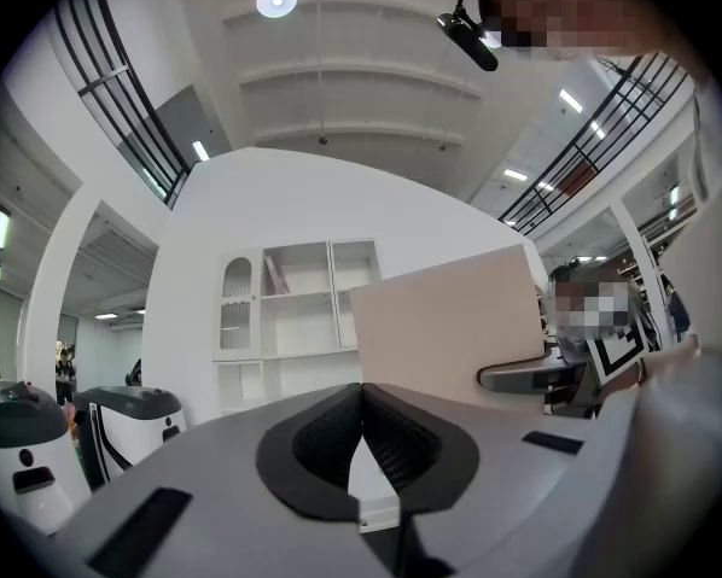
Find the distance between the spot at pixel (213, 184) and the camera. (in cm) The range from the camera to the spot at pixel (213, 184) is 139.2 cm.
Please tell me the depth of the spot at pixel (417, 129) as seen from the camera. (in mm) Relative to the camera, the spot at pixel (417, 129) sits at a depth of 3396 mm.
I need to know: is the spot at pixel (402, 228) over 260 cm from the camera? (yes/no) no
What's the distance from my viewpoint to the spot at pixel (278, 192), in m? Looking through the camera, the spot at pixel (278, 192) is about 1.384 m away.
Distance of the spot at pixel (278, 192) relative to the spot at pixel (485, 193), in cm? The actual distance between the spot at pixel (485, 193) and the spot at pixel (278, 192) is close to 587.0 cm.
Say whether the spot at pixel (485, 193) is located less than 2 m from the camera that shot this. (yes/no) no
